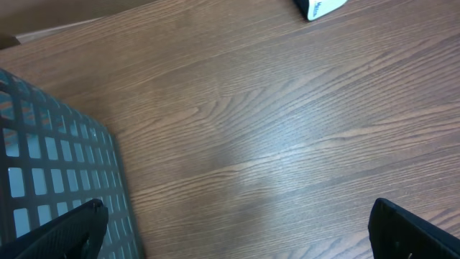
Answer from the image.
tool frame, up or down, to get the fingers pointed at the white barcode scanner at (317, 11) up
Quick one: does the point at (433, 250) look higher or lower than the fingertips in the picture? lower
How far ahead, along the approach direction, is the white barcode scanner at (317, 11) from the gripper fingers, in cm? 40.8 centimetres
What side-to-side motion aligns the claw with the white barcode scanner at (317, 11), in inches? right 6.2 inches
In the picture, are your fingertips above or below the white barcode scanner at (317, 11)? below
